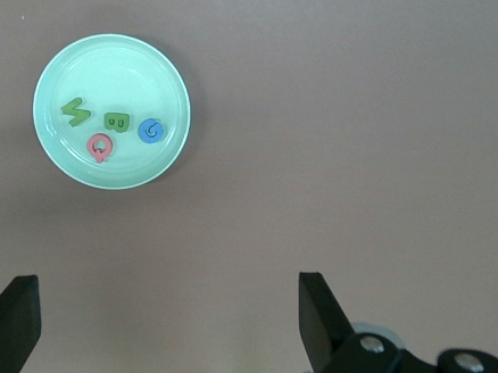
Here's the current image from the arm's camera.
left or right of the gripper, the green plate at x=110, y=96?
Answer:
left
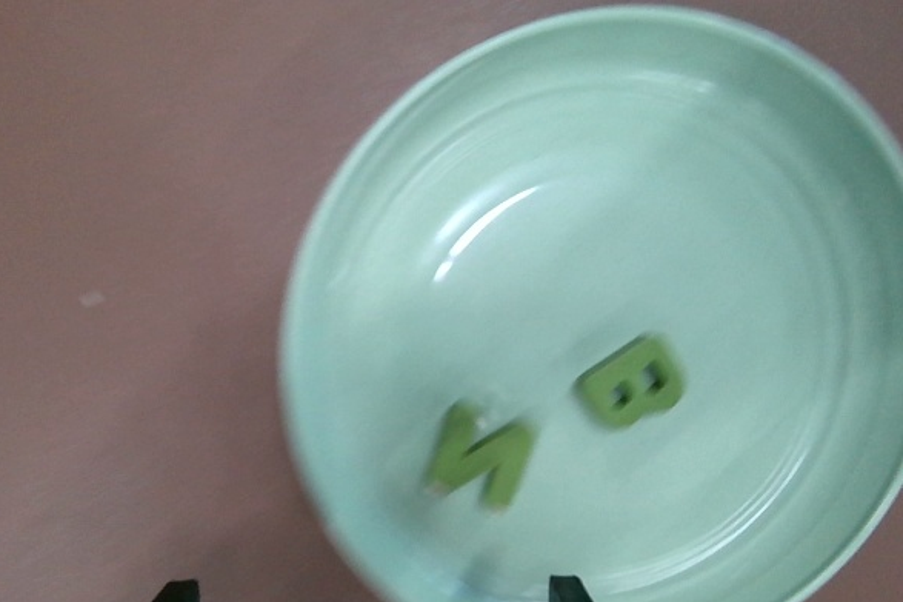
left or right of the gripper, the green plate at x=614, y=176?
Answer:
right
